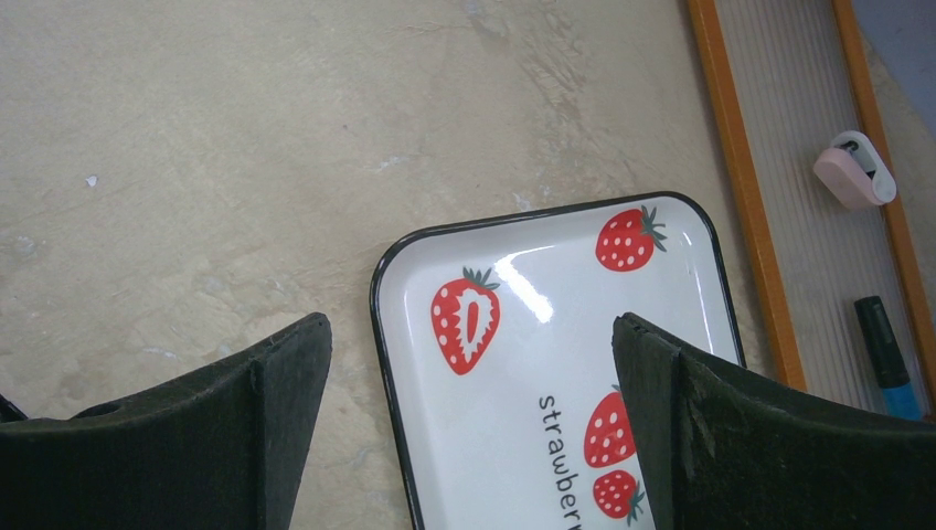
How far would my fingertips travel in a straight line to get to the strawberry-print tray @ (x=530, y=366), in inches? No need to be exact. Answer in a sentence.
Measured at the fingertips, my distance to the strawberry-print tray @ (x=530, y=366) is 7 in.
Moving forward 3 in along where it's aimed, does the hand stay short of the blue marker @ (x=883, y=353)? Write 1 for yes and 0 for no.
1
What's the lateral misalignment of the blue marker @ (x=883, y=353) relative to the jaws, in inches? No need to be exact. Answer in a sentence.
The side-to-side move that centers the gripper on the blue marker @ (x=883, y=353) is 13 in right.
